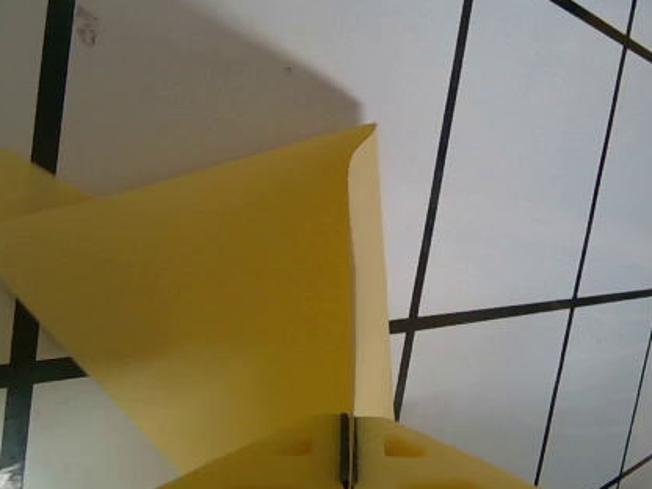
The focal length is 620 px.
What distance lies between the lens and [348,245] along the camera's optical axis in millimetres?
130

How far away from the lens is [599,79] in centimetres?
21.5

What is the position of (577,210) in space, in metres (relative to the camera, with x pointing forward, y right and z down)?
(0.224, 0.092, -0.012)

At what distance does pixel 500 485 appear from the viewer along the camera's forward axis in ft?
0.23

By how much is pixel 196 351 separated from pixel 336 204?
40 mm

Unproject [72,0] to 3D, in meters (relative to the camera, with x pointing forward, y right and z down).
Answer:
(0.093, -0.038, -0.037)

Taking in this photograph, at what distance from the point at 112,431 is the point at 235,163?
0.177 feet

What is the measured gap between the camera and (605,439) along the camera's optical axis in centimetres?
29.4

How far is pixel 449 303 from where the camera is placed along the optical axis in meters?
0.18

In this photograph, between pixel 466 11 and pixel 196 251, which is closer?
pixel 196 251

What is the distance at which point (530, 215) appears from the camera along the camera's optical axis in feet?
0.66

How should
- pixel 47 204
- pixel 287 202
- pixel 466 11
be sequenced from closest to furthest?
pixel 47 204
pixel 287 202
pixel 466 11

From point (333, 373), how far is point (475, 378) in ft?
0.27

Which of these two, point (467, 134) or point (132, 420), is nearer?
point (132, 420)

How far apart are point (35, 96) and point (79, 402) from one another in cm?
5.2

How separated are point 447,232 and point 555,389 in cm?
10.9

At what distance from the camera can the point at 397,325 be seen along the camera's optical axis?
0.542 feet

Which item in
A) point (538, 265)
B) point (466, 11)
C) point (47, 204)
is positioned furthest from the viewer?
point (538, 265)

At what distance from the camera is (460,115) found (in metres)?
0.16

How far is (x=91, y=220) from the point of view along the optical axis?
99 mm

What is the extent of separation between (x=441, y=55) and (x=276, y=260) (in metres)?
0.07

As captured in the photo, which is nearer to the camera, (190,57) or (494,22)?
(190,57)

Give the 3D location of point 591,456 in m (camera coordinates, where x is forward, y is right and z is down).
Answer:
(0.287, 0.124, 0.099)
